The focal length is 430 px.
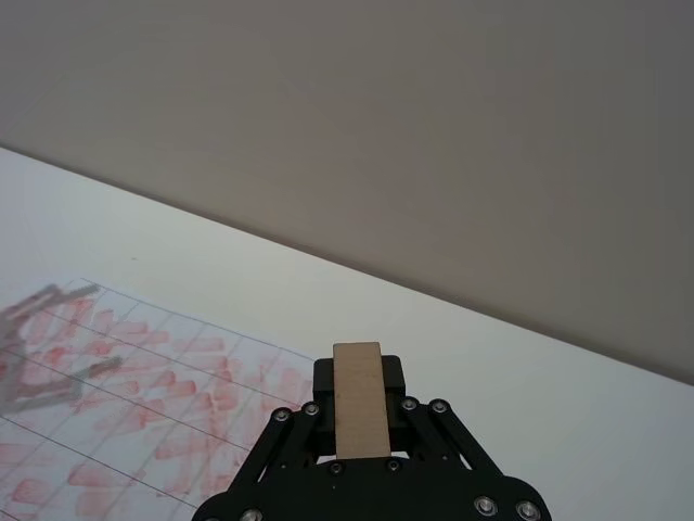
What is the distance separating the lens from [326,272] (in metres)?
0.38

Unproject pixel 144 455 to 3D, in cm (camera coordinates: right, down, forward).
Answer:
(-12.2, 11.7, 25.6)

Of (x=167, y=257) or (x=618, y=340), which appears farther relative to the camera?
(x=167, y=257)

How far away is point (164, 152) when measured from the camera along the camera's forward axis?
43.8 centimetres

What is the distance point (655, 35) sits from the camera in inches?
8.18

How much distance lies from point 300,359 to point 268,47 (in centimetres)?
23.4

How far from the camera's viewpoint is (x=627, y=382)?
28.7cm

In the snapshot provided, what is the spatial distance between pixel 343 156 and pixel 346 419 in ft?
0.80

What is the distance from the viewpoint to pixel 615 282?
11.14 inches

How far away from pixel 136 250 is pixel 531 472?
35.5 centimetres

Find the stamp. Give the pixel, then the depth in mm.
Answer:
[360,414], 143 mm

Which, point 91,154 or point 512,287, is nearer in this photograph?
point 512,287

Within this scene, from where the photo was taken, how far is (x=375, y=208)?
1.160ft

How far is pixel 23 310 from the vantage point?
0.33 m

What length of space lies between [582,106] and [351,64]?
15.1 centimetres

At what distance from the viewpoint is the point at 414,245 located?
35.2 cm

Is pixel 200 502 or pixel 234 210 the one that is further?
pixel 234 210

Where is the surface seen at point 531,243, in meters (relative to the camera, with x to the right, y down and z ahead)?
(0.130, -0.012, 0.299)
